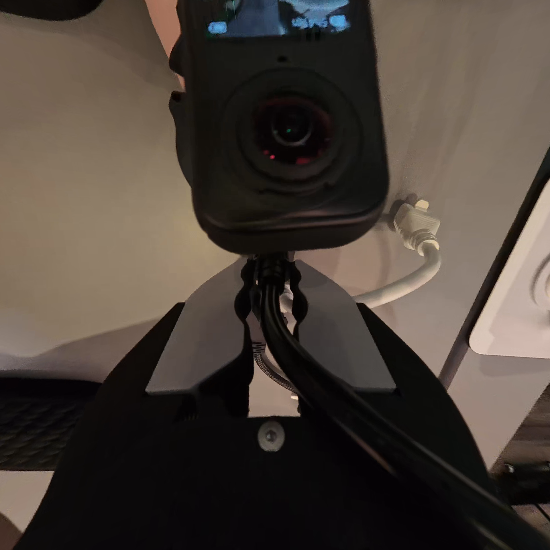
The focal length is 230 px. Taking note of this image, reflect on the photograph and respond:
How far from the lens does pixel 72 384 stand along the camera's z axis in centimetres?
25.4

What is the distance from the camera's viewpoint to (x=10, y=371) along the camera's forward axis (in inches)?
9.74

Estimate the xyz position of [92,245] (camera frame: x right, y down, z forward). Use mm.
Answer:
(-166, -27, 211)

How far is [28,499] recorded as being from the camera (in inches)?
12.41

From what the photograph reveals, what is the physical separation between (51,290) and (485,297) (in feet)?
1.529

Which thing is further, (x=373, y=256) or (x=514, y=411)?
(x=514, y=411)

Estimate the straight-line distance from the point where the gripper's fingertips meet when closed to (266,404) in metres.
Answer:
0.231

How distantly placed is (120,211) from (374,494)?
24.3cm

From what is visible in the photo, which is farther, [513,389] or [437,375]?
[513,389]

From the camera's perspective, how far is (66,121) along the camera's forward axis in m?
0.177

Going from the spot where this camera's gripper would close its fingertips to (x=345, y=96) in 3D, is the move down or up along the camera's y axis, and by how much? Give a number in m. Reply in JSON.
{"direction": "up", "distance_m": 0.029}

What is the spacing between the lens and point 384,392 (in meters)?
0.063

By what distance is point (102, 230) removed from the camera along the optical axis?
20.7 cm

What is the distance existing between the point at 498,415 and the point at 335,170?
1.635ft

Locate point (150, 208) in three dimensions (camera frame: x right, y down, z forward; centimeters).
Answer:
(-11.1, -5.9, 20.5)

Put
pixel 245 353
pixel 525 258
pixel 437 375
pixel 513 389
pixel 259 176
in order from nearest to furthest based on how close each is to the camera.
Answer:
pixel 259 176, pixel 245 353, pixel 525 258, pixel 437 375, pixel 513 389

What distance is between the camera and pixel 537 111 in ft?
0.672

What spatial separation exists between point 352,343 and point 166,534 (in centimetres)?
6.2

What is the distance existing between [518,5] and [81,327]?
470 millimetres

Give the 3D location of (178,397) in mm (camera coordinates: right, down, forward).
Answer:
(-26, 33, 62)

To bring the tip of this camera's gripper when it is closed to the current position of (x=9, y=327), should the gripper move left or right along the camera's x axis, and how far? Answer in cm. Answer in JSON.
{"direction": "left", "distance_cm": 26.4}

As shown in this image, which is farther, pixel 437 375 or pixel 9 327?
pixel 437 375

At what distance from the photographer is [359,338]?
0.079 m

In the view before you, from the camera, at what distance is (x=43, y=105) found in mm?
173

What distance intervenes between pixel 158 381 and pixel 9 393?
311mm

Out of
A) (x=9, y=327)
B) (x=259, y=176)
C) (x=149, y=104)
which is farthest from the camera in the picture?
(x=9, y=327)

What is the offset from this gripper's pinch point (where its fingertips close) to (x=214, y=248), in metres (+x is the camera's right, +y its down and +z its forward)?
(-0.057, -0.019, 0.077)
